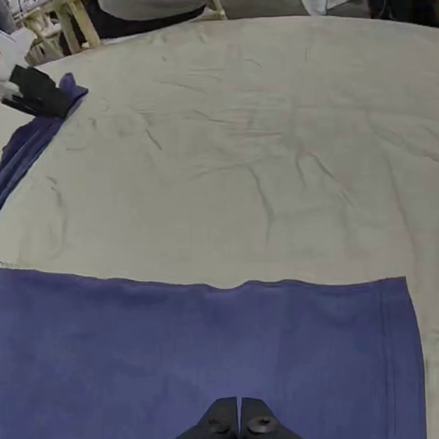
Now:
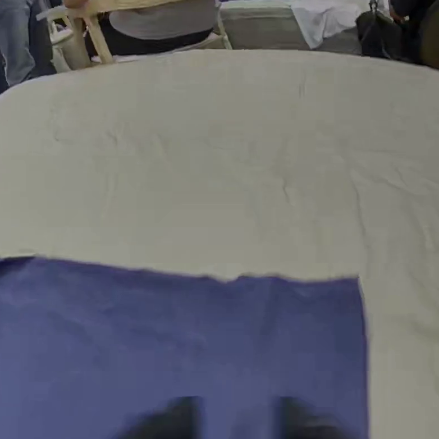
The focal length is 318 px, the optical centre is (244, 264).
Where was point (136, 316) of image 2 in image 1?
[114, 342]
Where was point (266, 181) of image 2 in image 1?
[276, 154]
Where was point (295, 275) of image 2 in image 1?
[322, 278]
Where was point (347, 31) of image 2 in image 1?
[351, 1]
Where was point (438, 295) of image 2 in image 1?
out of view
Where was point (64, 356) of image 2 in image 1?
[31, 394]
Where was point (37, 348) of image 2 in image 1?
[4, 383]
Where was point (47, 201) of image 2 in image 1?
[21, 199]
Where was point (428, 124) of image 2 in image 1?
out of view
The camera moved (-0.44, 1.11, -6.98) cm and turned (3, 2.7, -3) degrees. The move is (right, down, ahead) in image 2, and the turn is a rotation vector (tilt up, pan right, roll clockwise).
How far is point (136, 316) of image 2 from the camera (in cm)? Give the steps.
In image 1: (114, 342)
Lens distortion: too large to triangulate
Depth ~ 24.4 cm
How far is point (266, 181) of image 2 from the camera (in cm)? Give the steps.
In image 1: (276, 154)
Lens distortion: too large to triangulate
Depth ~ 34.1 cm
